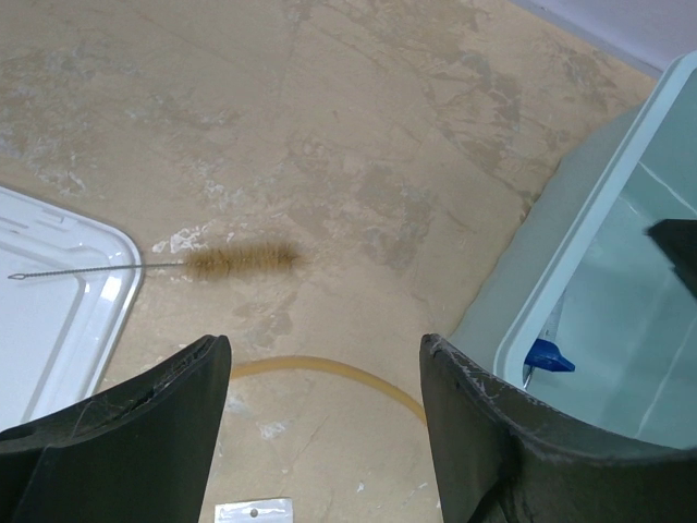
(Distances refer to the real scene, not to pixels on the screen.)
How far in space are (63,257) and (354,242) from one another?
0.221 m

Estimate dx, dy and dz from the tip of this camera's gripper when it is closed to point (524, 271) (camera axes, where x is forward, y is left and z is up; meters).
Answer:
(0.192, -0.136, 0.019)

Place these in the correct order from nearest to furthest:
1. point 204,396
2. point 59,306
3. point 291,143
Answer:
point 204,396, point 59,306, point 291,143

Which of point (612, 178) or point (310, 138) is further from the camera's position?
point (310, 138)

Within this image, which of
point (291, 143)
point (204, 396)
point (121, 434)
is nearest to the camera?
point (121, 434)

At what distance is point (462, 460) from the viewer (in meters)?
0.097

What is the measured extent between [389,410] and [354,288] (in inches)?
4.19

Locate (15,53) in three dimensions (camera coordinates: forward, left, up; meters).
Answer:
(0.356, 0.255, 0.159)

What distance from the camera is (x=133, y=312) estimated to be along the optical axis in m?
0.356

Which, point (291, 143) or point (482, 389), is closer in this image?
point (482, 389)

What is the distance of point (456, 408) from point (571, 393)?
385 mm

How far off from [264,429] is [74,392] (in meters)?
0.140

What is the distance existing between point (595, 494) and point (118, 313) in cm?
35.6

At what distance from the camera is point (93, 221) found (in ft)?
1.138

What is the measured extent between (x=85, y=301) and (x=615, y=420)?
45.3 centimetres

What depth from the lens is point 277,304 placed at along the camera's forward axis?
38.1cm

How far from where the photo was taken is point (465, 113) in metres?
0.438

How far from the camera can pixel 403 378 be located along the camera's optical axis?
39.7 centimetres

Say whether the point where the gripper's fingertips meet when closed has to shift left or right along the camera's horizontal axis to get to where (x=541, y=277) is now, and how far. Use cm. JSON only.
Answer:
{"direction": "right", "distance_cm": 12.5}

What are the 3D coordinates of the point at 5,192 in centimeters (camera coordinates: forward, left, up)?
(33.5, 24.8, 5.0)

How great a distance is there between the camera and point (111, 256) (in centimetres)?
34.5

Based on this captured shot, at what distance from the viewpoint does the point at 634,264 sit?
1.500 ft

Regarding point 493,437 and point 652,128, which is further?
point 652,128

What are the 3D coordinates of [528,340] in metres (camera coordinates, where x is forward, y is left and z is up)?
(0.267, -0.103, -0.045)

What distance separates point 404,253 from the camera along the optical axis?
410mm

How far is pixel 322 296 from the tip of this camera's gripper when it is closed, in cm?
24.2

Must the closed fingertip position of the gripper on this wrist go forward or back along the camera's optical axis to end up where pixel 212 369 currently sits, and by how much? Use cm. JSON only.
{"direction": "back", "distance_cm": 2.1}
